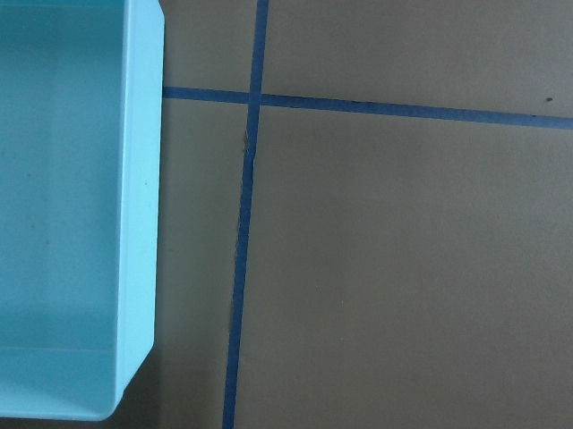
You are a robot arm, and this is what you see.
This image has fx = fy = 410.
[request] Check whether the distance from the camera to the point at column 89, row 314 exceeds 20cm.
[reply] yes
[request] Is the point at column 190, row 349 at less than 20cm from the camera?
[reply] no
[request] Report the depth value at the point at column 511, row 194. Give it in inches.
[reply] about 14.5in
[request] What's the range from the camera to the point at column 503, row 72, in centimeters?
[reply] about 36.9cm
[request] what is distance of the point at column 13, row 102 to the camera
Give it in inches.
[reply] about 14.3in
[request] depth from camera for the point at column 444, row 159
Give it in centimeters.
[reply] about 36.9cm
